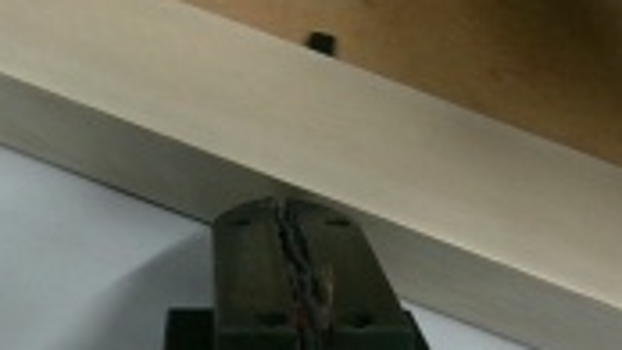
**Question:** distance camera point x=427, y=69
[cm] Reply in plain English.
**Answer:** In camera coordinates, point x=427, y=69 has a depth of 17.2 centimetres.

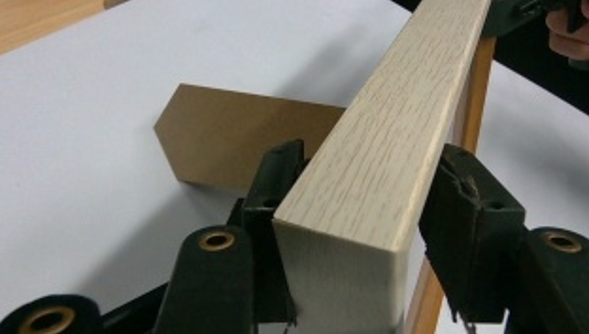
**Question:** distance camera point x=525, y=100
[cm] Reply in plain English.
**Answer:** In camera coordinates, point x=525, y=100 has a depth of 47.0 centimetres.

